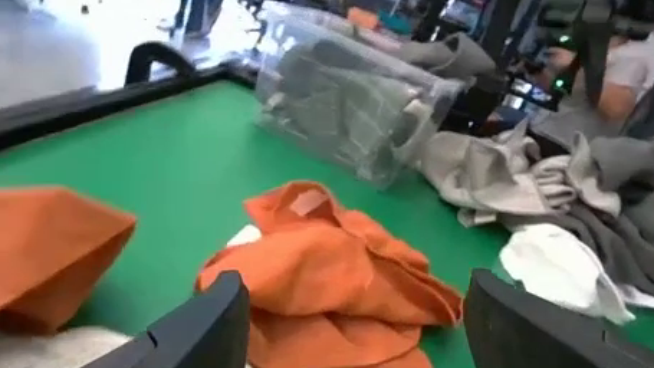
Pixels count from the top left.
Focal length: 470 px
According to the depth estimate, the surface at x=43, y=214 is 19.3 centimeters from the camera.
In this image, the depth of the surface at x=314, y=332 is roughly 30.8 centimeters.
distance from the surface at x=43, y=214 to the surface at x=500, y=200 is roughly 59.5 centimeters
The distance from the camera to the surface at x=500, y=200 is 66.3 centimeters.
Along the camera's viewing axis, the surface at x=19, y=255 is 17.8 centimeters out.
